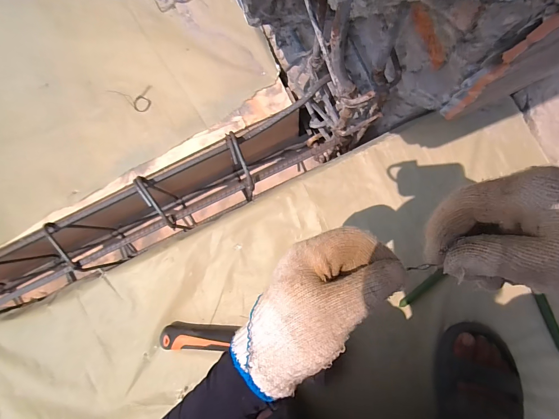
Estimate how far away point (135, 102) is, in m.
0.557
